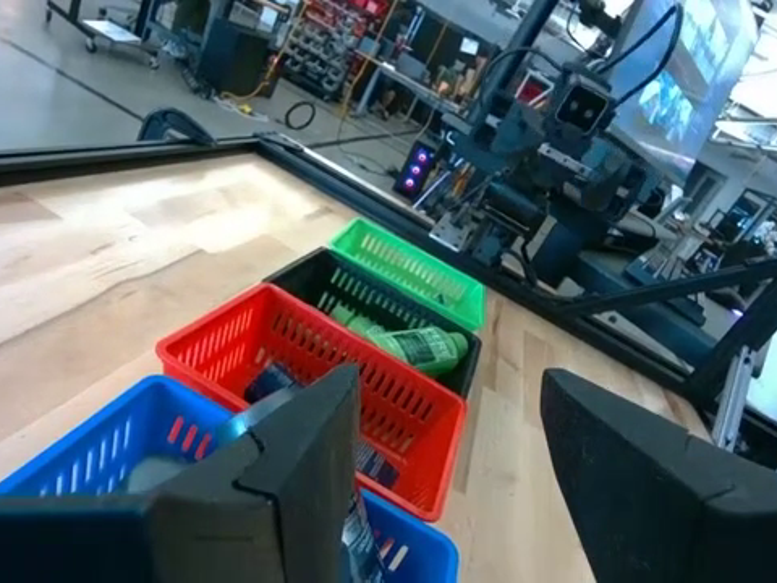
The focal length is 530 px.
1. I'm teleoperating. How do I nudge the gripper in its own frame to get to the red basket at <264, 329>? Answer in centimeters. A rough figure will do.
left 10 cm, then down 8 cm, then forward 22 cm
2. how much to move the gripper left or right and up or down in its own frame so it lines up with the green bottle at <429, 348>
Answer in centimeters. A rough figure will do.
right 1 cm, then down 10 cm
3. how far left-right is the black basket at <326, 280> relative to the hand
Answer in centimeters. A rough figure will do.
left 8 cm
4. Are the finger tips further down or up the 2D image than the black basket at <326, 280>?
down
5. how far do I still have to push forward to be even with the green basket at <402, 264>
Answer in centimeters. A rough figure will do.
40 cm
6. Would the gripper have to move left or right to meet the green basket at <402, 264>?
left
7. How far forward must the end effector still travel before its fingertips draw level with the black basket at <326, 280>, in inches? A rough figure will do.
12 in
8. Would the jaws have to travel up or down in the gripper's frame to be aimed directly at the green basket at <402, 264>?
down
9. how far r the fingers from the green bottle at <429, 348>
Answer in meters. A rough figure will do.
0.26 m
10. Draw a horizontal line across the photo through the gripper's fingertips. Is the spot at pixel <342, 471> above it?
no
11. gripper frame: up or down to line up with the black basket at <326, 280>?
down
